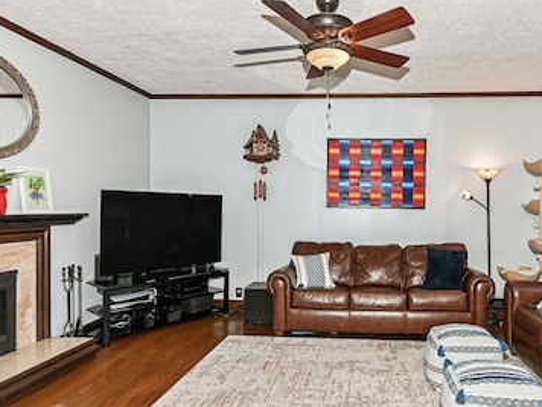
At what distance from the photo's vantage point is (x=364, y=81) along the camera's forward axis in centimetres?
532

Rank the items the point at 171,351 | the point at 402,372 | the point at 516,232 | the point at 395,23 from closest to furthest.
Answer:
the point at 395,23
the point at 402,372
the point at 171,351
the point at 516,232

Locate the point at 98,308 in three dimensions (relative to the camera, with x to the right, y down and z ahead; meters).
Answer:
(-1.71, 1.07, 5.14)

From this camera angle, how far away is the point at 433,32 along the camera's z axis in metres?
3.74

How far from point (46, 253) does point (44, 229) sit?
0.21 metres

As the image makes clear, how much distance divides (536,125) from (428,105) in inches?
53.5

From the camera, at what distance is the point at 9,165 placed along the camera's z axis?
4.21 metres

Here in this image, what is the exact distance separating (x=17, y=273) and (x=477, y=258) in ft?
15.9

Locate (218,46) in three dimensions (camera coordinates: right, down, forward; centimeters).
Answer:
(-44, -139, 440)

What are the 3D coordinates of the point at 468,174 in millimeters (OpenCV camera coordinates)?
(2484, -363, 5762)

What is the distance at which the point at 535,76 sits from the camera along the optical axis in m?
4.88

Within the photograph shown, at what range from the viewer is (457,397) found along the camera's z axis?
7.95ft

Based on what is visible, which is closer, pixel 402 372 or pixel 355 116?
pixel 402 372

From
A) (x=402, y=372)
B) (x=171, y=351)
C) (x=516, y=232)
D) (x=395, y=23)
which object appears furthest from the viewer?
(x=516, y=232)

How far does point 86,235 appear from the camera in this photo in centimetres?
520

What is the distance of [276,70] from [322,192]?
1725 mm

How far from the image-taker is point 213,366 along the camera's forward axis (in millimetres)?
4020

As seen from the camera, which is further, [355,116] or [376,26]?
[355,116]

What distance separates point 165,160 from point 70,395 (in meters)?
3.58

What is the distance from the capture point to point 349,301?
4.83 meters

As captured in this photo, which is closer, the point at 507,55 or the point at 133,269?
the point at 507,55

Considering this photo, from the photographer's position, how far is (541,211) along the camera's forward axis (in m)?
5.00

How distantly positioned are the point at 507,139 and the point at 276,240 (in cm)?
319
